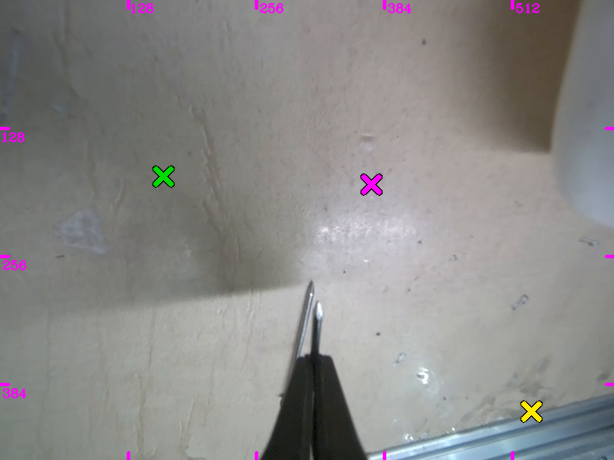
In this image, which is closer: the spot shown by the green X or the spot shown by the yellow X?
the spot shown by the green X

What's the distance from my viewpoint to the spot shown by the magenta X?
approx. 10.9 centimetres

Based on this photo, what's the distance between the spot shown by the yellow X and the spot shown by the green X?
approx. 29.1 centimetres

